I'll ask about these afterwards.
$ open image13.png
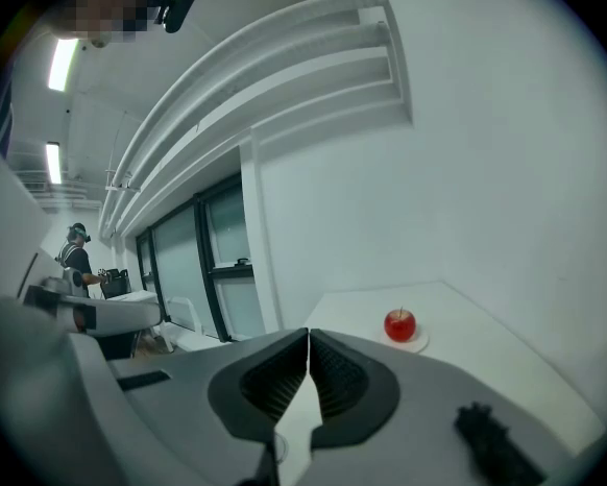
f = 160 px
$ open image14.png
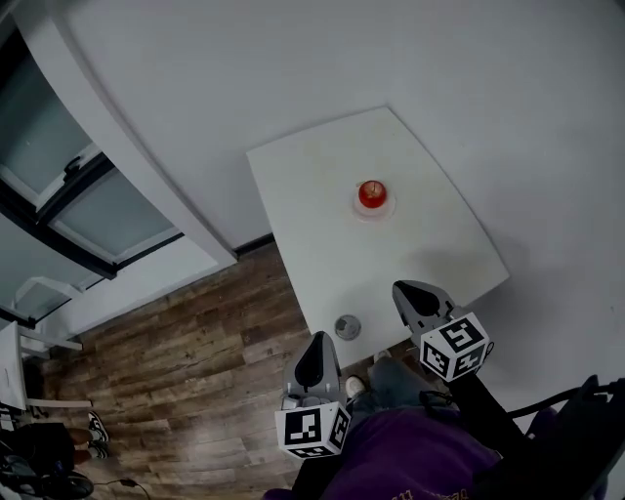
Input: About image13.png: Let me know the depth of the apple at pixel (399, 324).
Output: 31.3 cm or so.
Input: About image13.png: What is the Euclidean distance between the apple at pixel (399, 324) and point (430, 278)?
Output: My estimate is 51.9 cm.
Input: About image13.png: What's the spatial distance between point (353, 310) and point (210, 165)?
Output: Roughly 145.8 cm in a straight line.
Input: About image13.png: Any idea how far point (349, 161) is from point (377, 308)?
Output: About 73.3 cm.
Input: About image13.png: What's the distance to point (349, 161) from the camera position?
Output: It's 77.7 cm away.
